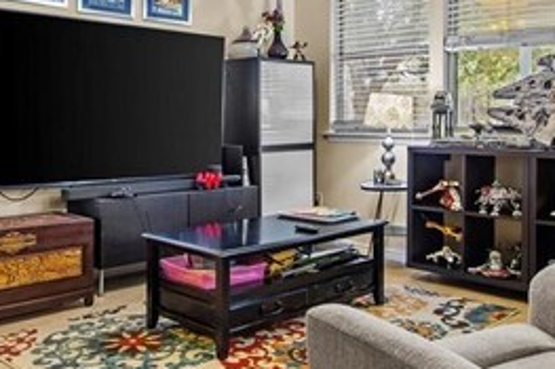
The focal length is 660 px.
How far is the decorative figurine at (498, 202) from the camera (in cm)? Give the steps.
Opposite edges: (475, 200), (521, 200)
Physical span ≈ 26.7 cm
Apparent span = 521 - 475 = 46 px
Distance = focal length × physical span / apparent span = 660 × 26.7 / 46 = 383.1 cm
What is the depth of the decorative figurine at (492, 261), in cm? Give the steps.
Opposite edges: (468, 268), (522, 266)
Physical span ≈ 31.1 cm
Apparent span = √((522 - 468)² + (268 - 266)²) = 54 px
Distance = focal length × physical span / apparent span = 660 × 31.1 / 54 = 380.1 cm
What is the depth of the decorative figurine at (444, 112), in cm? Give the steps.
Opposite edges: (442, 90), (443, 139)
Physical span ≈ 31.8 cm
Apparent span = √((443 - 442)² + (139 - 90)²) = 49 px
Distance = focal length × physical span / apparent span = 660 × 31.8 / 49 = 428.3 cm
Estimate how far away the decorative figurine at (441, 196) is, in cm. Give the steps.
Opposite edges: (414, 194), (462, 205)
Physical span ≈ 29.9 cm
Apparent span = √((462 - 414)² + (205 - 194)²) = 49 px
Distance = focal length × physical span / apparent span = 660 × 29.9 / 49 = 402.7 cm
